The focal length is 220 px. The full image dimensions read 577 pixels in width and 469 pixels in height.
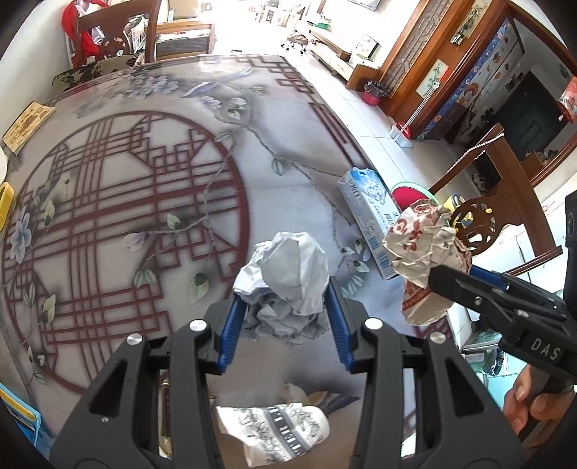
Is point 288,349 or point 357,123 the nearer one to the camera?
point 288,349

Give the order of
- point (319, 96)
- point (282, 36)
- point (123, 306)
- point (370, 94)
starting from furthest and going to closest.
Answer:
1. point (282, 36)
2. point (370, 94)
3. point (319, 96)
4. point (123, 306)

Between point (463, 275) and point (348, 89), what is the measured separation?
106.71 inches

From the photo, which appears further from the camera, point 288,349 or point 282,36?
point 282,36

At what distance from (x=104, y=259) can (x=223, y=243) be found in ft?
0.47

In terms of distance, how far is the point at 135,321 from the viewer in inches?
6.62

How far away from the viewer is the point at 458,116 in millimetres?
1871

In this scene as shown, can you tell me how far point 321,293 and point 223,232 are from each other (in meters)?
0.16

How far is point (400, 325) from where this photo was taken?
0.784ft

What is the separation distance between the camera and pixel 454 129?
2.22 metres

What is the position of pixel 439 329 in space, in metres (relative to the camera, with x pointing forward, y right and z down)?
(0.247, 0.226, 0.153)

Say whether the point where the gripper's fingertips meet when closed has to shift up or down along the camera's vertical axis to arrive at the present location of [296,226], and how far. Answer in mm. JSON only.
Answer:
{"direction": "up", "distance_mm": 35}

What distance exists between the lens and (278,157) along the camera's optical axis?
309 millimetres

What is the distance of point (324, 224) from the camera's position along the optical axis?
10.88 inches

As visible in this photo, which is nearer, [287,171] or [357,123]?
[287,171]

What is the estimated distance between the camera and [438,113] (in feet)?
5.55

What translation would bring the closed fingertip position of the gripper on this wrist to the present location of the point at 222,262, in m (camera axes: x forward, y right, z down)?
(0.092, -0.067, 0.002)

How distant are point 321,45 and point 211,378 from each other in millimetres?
3367

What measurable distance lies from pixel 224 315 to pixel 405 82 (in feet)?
8.51

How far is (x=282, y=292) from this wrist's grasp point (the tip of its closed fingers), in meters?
0.04

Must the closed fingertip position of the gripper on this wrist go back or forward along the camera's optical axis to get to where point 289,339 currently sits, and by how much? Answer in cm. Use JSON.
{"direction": "back", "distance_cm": 2.0}

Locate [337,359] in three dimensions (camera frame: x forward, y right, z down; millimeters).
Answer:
(204, 54, 144)

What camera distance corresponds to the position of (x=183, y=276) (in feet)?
0.67

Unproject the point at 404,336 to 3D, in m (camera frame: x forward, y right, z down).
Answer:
(0.071, 0.047, 0.044)

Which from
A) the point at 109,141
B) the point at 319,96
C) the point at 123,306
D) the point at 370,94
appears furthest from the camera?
the point at 370,94

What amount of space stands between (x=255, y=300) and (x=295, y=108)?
1.267 feet

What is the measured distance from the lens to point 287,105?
38.0cm
